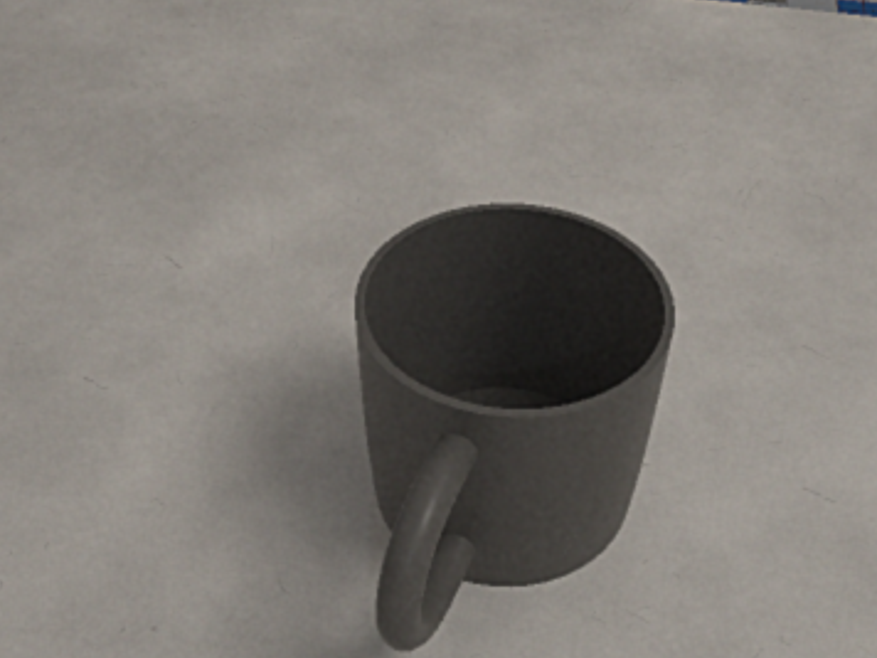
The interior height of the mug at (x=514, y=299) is 0.066 m.
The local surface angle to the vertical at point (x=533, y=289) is 1°.
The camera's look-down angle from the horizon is 43°.
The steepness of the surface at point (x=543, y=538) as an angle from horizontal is 88°.
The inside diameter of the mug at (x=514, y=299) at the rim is 0.072 m.
